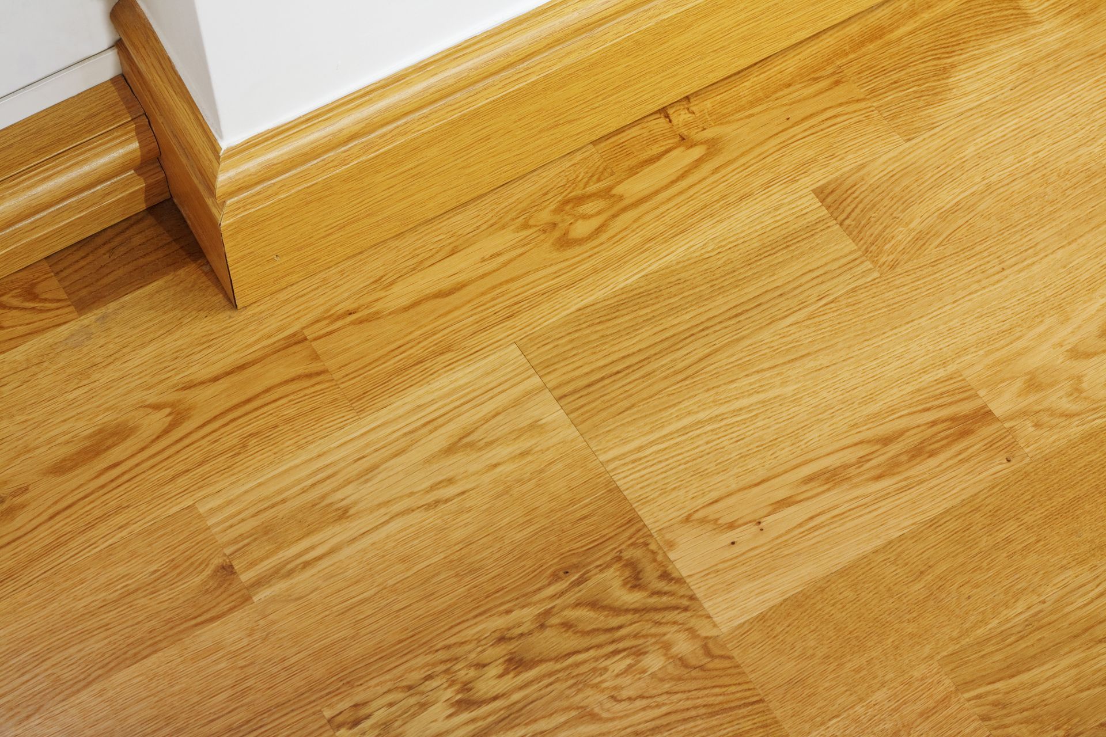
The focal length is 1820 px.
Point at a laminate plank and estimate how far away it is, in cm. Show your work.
Pixel: (597, 238)
Endpoints: (332, 370), (871, 109)
Apparent span = √((871 − 332)² + (370 − 109)²) = 599 px
Actual span ≈ 39.0 cm
Depth = focal length × actual span ÷ apparent span = 1820 × 39.0 ÷ 599 = 118.5 cm
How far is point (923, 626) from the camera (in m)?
1.098
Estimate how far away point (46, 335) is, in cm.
113.8
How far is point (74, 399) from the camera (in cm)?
112.1
